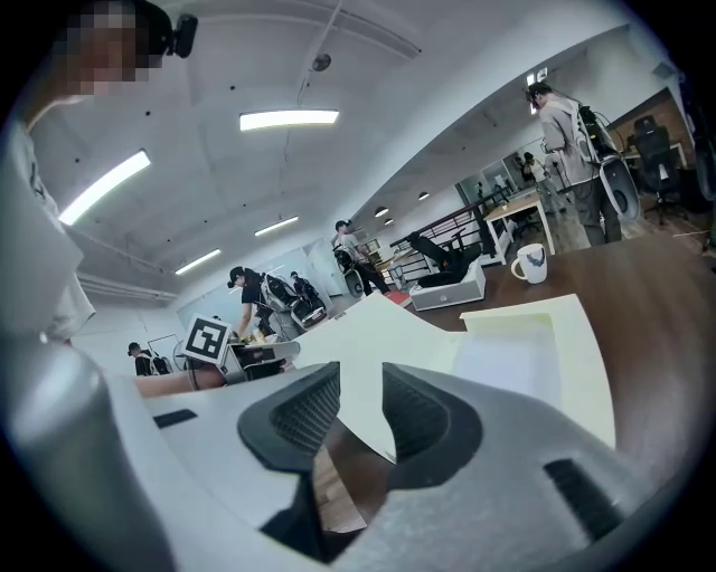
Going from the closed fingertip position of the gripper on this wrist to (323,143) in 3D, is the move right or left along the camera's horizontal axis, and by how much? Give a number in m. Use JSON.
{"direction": "left", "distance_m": 0.737}

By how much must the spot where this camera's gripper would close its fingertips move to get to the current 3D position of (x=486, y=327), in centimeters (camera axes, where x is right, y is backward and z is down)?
(28.3, -20.4, 4.9)

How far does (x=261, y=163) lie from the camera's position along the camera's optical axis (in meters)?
2.704

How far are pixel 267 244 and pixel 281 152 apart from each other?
10.339 feet

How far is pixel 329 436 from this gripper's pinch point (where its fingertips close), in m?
0.309

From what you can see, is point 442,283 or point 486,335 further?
point 442,283

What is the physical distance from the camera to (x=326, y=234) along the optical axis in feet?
19.009

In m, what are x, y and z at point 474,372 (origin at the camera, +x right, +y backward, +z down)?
(0.209, -0.249, 0.166)

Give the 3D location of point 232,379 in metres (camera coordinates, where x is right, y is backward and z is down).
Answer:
(-0.192, -0.197, 0.148)

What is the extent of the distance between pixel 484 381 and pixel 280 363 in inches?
14.08

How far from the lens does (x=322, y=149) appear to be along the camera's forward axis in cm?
307.2

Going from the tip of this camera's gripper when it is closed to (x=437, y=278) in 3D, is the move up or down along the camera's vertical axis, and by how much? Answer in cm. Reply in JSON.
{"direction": "up", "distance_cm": 6.2}

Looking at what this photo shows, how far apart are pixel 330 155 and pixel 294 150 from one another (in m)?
0.923

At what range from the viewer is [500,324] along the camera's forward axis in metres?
0.280

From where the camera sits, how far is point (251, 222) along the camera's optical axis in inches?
177.12

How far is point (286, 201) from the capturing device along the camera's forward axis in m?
4.499

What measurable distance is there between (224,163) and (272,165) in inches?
39.63

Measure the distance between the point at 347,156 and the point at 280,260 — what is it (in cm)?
365.2

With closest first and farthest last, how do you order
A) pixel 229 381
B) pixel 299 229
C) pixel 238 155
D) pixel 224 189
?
pixel 229 381
pixel 238 155
pixel 224 189
pixel 299 229

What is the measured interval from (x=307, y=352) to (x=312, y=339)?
0.028 m

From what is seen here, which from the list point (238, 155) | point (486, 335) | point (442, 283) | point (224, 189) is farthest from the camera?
point (224, 189)

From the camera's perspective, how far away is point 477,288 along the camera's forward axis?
1.457 feet

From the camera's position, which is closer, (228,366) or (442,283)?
(228,366)

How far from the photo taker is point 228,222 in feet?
12.751

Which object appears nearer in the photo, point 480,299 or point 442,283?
point 480,299

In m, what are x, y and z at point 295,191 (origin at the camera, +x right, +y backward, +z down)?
(-1.789, -4.259, -2.528)

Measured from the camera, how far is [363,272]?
8.287 feet
